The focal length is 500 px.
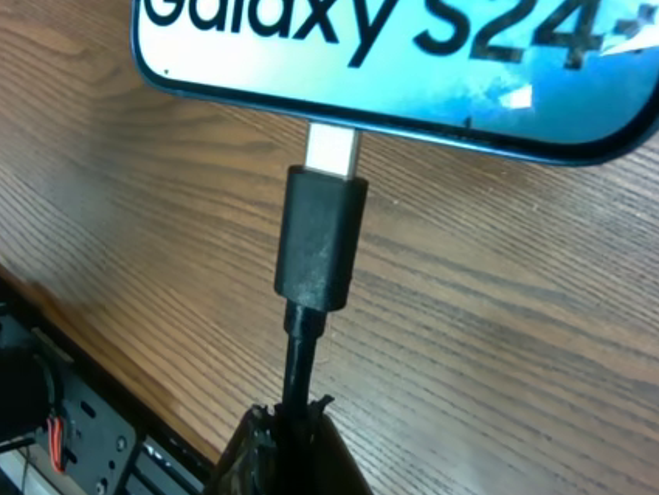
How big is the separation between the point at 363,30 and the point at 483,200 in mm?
209

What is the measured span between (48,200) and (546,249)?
1.178ft

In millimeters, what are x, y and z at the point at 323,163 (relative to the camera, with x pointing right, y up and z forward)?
(-1, 13, 79)

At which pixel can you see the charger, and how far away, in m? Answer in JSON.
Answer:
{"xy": [321, 239], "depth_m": 0.081}

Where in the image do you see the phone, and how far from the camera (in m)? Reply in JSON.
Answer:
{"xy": [431, 61], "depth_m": 0.060}

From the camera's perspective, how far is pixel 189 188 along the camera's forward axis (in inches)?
13.05

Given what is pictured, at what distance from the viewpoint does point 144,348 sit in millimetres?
352

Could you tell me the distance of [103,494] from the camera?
0.337 m

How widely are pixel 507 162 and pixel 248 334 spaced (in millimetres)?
181

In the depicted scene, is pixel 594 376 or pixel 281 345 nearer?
pixel 594 376

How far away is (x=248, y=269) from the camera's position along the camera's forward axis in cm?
31.5

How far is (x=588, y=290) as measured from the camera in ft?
0.793

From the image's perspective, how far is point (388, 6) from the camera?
6.2cm

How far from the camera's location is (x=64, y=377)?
34.6 centimetres

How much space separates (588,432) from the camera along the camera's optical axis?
0.243 m

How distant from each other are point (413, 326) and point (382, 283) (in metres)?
0.029

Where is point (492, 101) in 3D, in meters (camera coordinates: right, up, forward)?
(0.018, 0.017, 0.058)

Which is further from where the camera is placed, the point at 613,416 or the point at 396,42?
the point at 613,416

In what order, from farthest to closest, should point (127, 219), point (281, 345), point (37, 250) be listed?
1. point (37, 250)
2. point (127, 219)
3. point (281, 345)
